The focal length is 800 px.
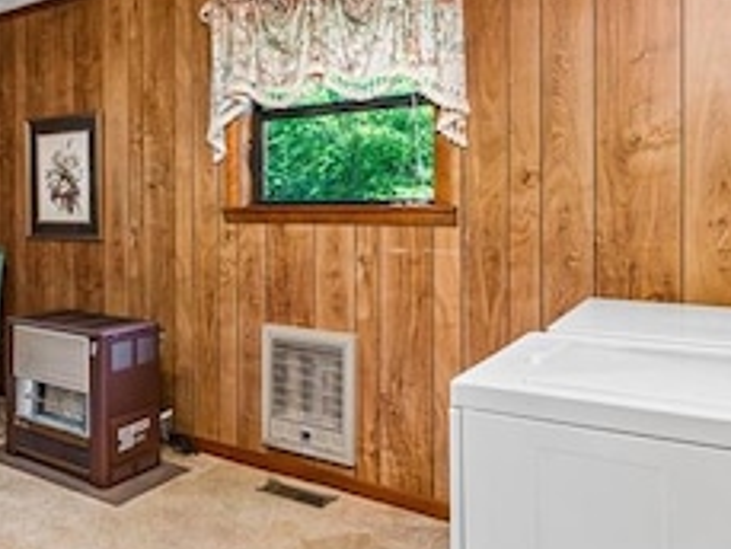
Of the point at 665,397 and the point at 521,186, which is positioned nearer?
the point at 665,397

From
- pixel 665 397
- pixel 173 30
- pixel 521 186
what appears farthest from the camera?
pixel 173 30

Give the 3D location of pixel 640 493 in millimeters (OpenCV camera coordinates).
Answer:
(351, 301, 1348)

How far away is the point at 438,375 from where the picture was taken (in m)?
3.48

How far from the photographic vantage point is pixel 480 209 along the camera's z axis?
3370 mm

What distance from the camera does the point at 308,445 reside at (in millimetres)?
3752

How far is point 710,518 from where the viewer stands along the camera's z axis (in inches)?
52.2

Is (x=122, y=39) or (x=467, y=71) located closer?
(x=467, y=71)

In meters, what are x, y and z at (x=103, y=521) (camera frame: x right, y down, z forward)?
(-1.05, 0.98, 3.09)

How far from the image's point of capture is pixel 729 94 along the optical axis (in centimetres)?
298

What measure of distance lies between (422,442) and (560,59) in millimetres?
1571

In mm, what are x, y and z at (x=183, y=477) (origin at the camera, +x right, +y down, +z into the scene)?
(-864, 924, 3674)

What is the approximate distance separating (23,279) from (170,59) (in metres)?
1.73

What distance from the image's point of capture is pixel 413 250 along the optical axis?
3.51m

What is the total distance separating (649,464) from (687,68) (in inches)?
79.4

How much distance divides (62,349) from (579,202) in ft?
7.28

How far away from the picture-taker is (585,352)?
1.81 metres

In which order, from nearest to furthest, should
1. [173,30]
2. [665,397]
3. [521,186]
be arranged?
[665,397] < [521,186] < [173,30]

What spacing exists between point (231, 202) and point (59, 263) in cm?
133

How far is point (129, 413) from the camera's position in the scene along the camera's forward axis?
3.57 metres

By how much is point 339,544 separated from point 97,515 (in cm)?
94

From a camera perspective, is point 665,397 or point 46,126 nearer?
point 665,397

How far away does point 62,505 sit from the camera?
318 cm
